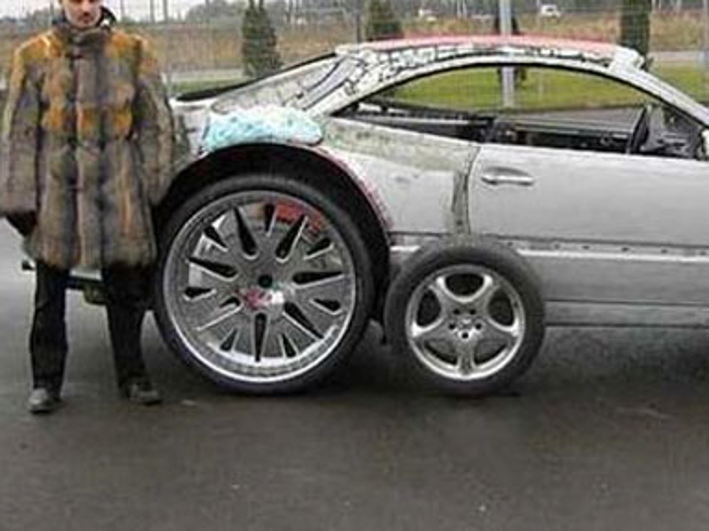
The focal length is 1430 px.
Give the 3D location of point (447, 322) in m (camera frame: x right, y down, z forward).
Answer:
(0.37, 0.23, 5.74)

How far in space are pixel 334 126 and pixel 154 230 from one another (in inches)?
33.2

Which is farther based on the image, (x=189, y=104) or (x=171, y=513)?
(x=189, y=104)

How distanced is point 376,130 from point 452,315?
2.72 ft

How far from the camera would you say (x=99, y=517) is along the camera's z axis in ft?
15.2

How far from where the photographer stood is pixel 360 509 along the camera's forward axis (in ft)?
15.2

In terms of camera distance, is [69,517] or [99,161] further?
[99,161]

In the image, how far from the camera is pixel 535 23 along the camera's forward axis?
2316cm

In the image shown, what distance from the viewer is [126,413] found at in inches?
227

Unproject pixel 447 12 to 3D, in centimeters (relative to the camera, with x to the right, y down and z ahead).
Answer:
(155, -426, 2386)

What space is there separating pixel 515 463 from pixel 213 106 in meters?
2.11

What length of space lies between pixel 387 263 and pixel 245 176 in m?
0.68

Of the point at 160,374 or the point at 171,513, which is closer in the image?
the point at 171,513

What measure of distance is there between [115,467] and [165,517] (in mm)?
568

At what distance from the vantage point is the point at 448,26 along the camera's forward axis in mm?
23985

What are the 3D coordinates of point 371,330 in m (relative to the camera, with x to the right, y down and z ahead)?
(0.08, 0.32, 7.01)

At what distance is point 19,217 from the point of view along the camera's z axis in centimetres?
570

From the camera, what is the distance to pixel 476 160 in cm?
578

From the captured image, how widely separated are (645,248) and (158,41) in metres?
17.1

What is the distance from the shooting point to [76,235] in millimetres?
5619

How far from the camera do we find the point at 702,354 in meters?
6.45
